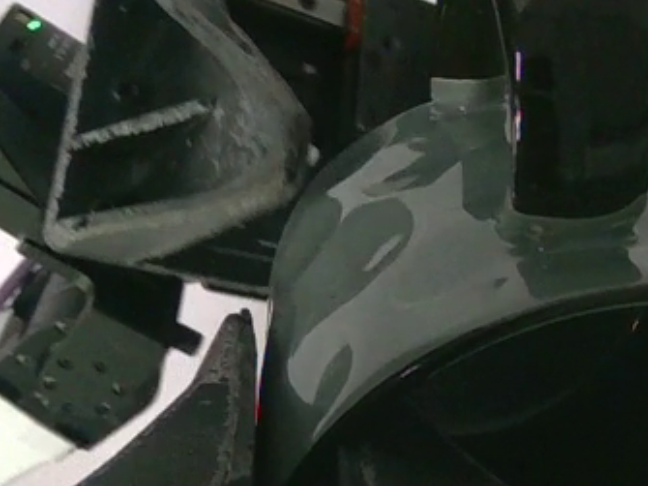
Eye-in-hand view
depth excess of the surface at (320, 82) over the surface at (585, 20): 17.2 cm.
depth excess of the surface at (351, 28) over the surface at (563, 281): 16.4 cm.
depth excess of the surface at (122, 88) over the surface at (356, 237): 7.8 cm.
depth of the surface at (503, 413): 17.2 cm.
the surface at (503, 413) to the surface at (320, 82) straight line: 12.5 cm.
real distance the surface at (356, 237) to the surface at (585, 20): 4.6 cm.
